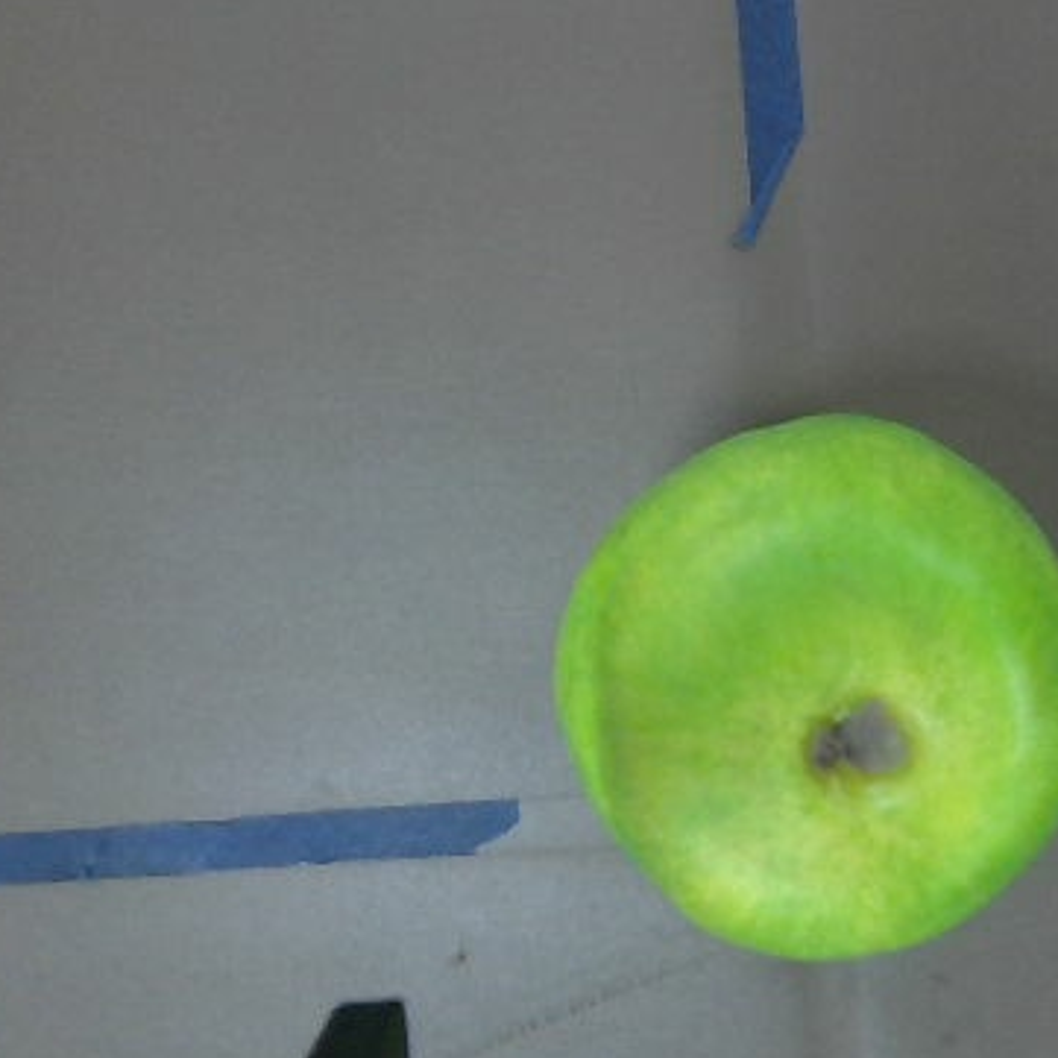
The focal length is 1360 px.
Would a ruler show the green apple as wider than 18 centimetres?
Nope
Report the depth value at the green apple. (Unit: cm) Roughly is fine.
18
